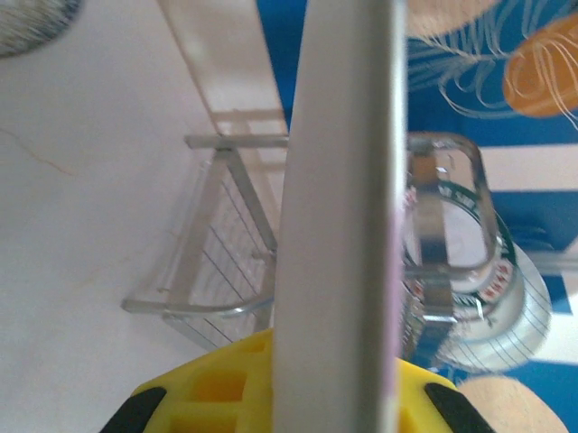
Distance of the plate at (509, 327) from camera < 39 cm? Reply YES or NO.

NO

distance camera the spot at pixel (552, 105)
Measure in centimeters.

Close to 52.9 cm.

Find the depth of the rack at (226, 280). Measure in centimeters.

61.2 cm from the camera.

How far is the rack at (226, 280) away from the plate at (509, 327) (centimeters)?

approx 43.9 cm

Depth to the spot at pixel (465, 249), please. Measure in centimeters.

The depth is 46.1 cm.

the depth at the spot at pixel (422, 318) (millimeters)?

That's 366 mm.

